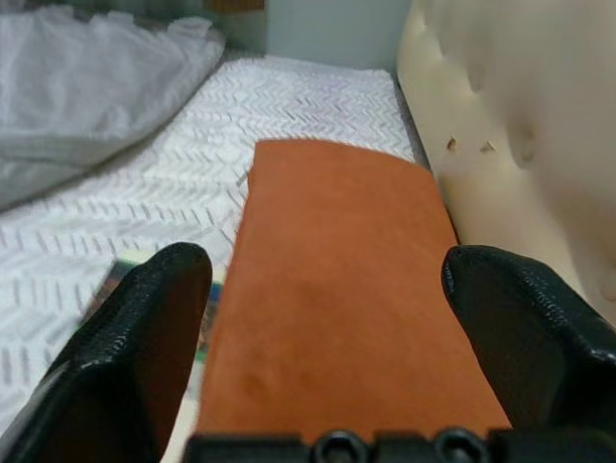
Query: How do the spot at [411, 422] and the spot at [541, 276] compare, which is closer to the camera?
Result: The spot at [541, 276]
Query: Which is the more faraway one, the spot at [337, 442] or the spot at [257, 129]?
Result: The spot at [257, 129]
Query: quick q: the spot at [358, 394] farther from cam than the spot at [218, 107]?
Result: No
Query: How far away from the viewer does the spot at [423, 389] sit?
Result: 25.3 cm
